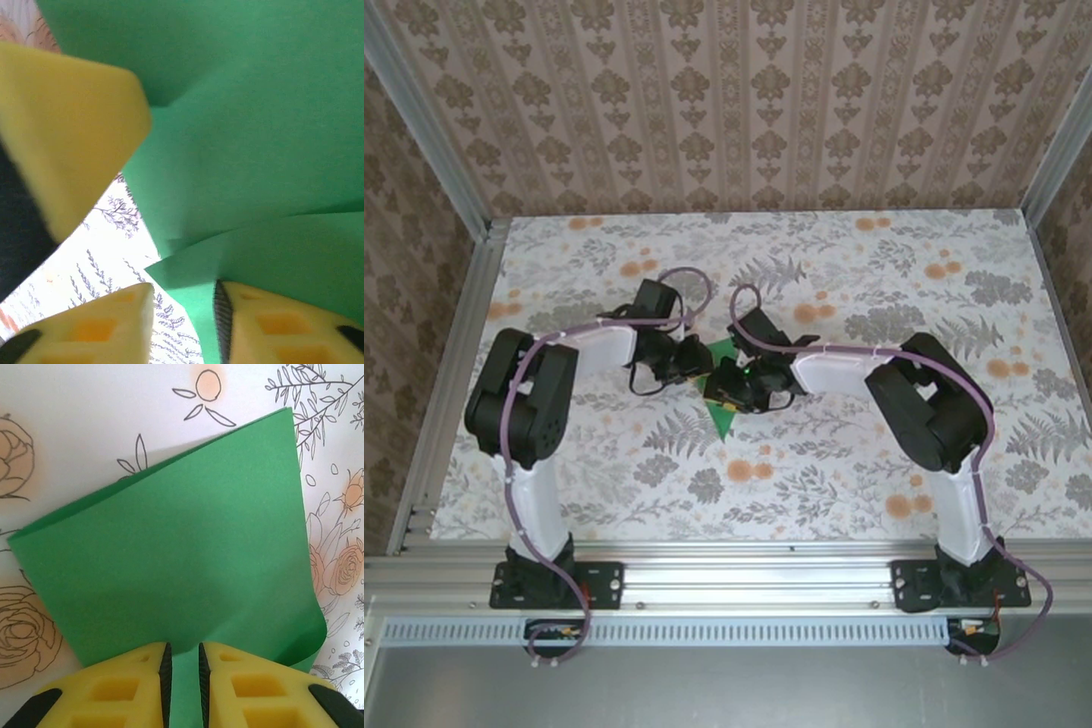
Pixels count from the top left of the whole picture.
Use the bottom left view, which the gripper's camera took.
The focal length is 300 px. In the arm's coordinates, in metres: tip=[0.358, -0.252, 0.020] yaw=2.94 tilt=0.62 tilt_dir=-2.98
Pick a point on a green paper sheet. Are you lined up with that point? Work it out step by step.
Green paper sheet: at (177, 554)
Going straight down, the gripper lands at: (180, 650)
Gap right in the picture ≈ -0.002 m
Gap up in the picture ≈ 0.033 m
Picture right, in the arm's axes = (cos(yaw), sin(yaw)) = (cos(2.94), sin(2.94)) = (-0.980, 0.200)
Picture up, in the arm's axes = (-sin(yaw), cos(yaw)) = (-0.200, -0.980)
Move = gap right × picture right + gap up × picture up = -0.002 × (-0.980, 0.200) + 0.033 × (-0.200, -0.980) = (-0.005, -0.033) m
New position = tip + move = (0.358, -0.252) + (-0.005, -0.033) = (0.353, -0.285) m
Distance to move = √((-0.005)² + (-0.033)²) = 0.033 m
Lined up (within 0.02 m)? 0.033 ≥ 0.02, so no
